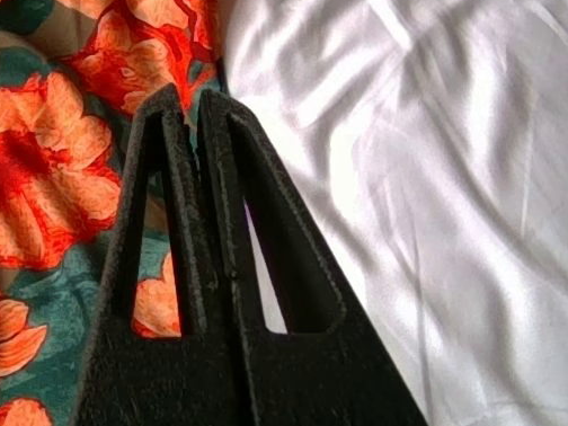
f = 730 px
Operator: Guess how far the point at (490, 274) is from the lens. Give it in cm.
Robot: around 31.3 cm
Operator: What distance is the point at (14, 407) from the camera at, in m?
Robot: around 0.261 m
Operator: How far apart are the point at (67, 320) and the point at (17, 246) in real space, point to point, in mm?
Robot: around 37 mm
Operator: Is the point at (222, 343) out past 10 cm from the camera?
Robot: nope
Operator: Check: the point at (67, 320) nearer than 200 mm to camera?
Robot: nope
